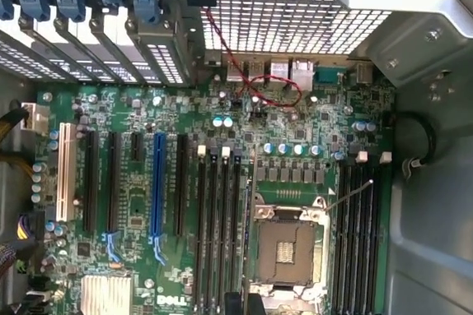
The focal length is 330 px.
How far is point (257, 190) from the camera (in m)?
0.292
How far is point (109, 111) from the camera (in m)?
0.295
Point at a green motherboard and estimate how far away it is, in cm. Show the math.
Pixel: (185, 196)
Edge pixels: (46, 229), (387, 207)
Apparent size = sqrt((387 - 46)**2 + (229 - 207)**2) = 342 px
Real size ~ 30.6 cm
Distance from the camera = focal length * real size / apparent size = 330 * 30.6 / 342 = 29.5 cm
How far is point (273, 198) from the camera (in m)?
0.293
